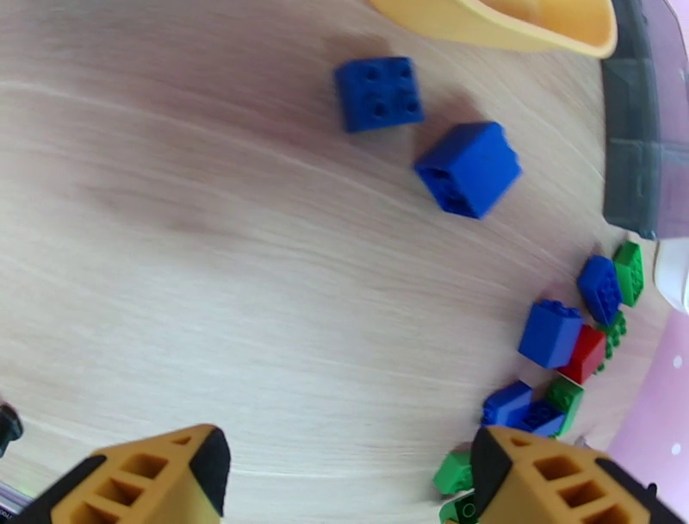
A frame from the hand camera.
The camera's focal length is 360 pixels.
[request] If the blue brick seen at (468, 171) were nudged slightly to the left from the camera's view, would the blue brick seen at (468, 171) and the red lego seen at (589, 350) end up closer together or further apart?
[reply] Further apart
[request] With one ping from a sonar on the camera, would it pick up the echo off the blue brick seen at (468, 171) after the one off the red lego seen at (589, 350)?
[reply] No
[request] If the arm reached for the image centre instead of the yellow tray seen at (580, 26), which way would it need to shift to reach the yellow tray seen at (580, 26), left or right?
[reply] Right
[request] If the blue brick seen at (468, 171) were moved to the other side of the red lego seen at (589, 350), which way would it travel in the picture, left or right?
[reply] Right
[request] Switching sharp focus from the red lego seen at (589, 350) to the blue brick seen at (468, 171), should the focus distance move farther or nearer?
[reply] Nearer
